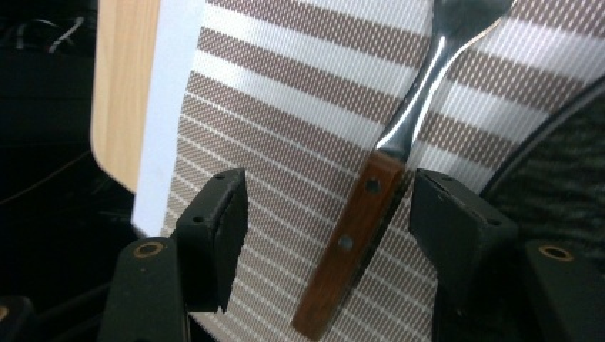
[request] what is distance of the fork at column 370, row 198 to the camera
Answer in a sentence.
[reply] The z-distance from the camera to the fork at column 370, row 198 is 9.9cm.
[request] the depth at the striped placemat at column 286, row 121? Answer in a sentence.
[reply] The striped placemat at column 286, row 121 lies at roughly 14.6cm from the camera.
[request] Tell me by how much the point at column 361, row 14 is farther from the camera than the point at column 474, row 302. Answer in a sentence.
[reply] Relative to the camera, the point at column 361, row 14 is deeper than the point at column 474, row 302 by 4.9cm.
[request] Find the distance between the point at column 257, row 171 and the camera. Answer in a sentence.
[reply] Relative to the camera, the point at column 257, row 171 sits at a depth of 16.0cm.
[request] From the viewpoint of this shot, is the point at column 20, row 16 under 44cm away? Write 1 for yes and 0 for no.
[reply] 0
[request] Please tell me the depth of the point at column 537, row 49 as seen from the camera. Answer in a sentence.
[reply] The distance between the lens and the point at column 537, row 49 is 9.5cm.
